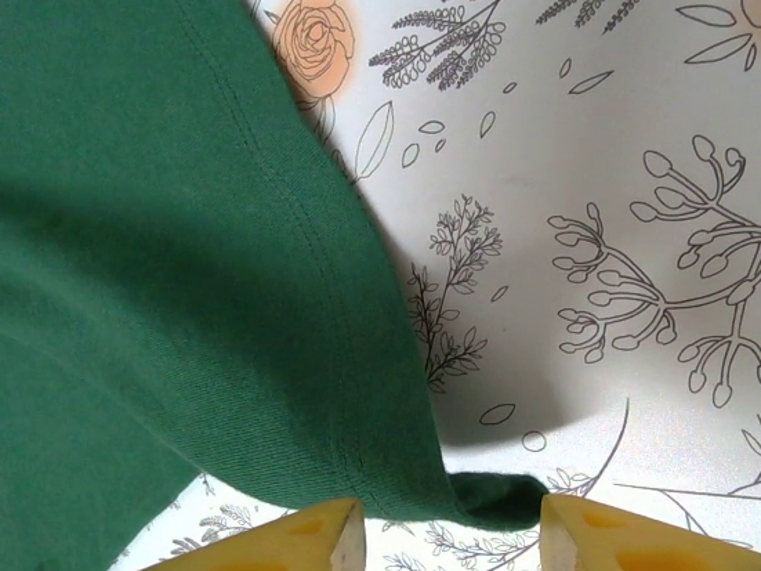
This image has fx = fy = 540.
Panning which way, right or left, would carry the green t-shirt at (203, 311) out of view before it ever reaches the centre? right
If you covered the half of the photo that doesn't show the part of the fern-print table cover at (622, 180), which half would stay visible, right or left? right
